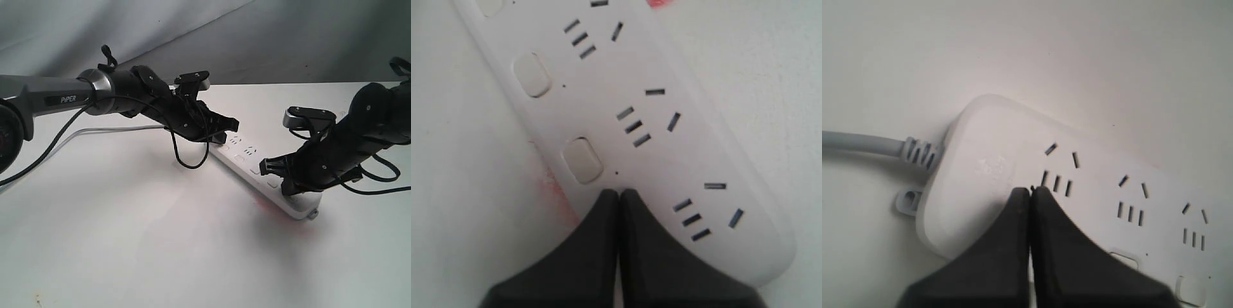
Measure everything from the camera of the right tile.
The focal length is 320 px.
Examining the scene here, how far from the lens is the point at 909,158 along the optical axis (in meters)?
0.135

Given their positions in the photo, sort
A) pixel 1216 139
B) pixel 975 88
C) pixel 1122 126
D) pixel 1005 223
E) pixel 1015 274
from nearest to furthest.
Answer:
pixel 1015 274
pixel 1005 223
pixel 975 88
pixel 1122 126
pixel 1216 139

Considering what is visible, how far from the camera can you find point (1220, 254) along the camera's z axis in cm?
17.3

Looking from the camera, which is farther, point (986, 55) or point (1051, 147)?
point (986, 55)

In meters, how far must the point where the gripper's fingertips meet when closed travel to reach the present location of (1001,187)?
0.025

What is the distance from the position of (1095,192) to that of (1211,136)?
143 millimetres

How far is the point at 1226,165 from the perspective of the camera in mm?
241

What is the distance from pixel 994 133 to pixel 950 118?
33 millimetres

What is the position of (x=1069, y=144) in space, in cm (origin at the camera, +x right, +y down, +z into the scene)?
(2.1, 0.2, 15.6)

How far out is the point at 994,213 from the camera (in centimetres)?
13.3

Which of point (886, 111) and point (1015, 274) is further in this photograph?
point (886, 111)

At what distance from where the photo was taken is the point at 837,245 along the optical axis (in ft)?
0.434

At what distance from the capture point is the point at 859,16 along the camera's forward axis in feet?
0.525

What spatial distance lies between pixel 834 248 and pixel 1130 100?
0.621 feet

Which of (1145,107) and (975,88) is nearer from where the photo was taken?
(975,88)

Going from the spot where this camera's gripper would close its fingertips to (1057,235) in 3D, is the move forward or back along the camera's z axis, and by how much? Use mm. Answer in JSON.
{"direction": "back", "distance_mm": 38}

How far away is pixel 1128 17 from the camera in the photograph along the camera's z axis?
0.794 feet

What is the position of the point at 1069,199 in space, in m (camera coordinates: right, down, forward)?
(0.021, 0.028, 0.148)

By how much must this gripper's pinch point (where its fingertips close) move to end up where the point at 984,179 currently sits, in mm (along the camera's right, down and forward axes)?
(-20, -15, 16)

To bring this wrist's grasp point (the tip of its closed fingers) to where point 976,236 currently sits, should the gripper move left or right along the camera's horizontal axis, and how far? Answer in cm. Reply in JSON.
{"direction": "left", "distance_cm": 2.2}

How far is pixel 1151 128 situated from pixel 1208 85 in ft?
0.266

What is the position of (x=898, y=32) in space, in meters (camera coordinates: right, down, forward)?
(-0.066, -0.056, 0.166)

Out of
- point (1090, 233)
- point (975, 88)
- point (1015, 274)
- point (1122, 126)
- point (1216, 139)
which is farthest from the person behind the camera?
point (1216, 139)

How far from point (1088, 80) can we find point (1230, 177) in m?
0.134

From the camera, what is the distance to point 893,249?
14.0 centimetres

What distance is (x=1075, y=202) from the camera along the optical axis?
14.9 cm

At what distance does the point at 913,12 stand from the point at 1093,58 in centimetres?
11.6
